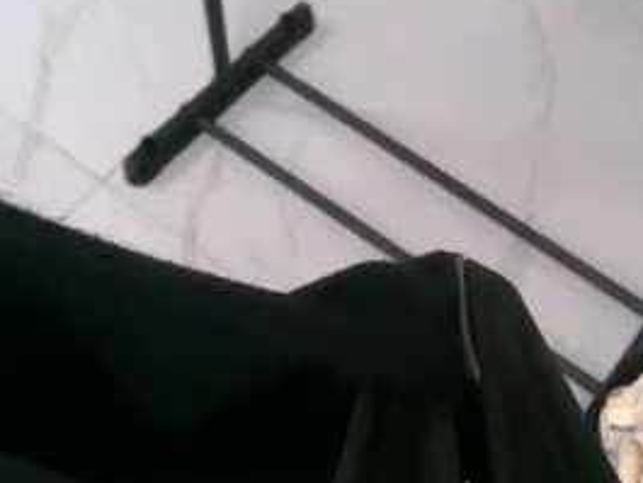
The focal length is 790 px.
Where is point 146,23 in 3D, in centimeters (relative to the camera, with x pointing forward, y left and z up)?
(132.1, 27.8, 34.8)

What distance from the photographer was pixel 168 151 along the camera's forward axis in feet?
3.847

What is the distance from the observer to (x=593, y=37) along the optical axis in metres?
1.329

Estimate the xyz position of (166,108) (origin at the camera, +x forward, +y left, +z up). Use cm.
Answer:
(124.1, 23.4, 20.1)

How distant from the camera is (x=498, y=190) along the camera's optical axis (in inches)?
46.46

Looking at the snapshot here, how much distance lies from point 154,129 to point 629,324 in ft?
2.400

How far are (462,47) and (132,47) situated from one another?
530 mm

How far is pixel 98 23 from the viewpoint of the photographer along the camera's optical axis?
1318mm

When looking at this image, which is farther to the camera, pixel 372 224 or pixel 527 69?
pixel 527 69

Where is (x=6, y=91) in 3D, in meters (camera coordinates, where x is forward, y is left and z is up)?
(1.248, 0.474, 0.225)

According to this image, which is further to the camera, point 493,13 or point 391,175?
point 493,13

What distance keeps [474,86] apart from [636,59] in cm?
28.9

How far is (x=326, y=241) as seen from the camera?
113.2cm

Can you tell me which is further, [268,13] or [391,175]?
[268,13]

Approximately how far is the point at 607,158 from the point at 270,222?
532 millimetres

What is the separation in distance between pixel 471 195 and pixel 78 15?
2.280 ft

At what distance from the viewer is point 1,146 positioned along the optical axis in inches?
47.24

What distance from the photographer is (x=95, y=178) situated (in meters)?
1.176

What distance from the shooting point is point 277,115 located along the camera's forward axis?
4.060ft

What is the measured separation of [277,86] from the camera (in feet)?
4.151

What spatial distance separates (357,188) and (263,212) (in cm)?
14.4
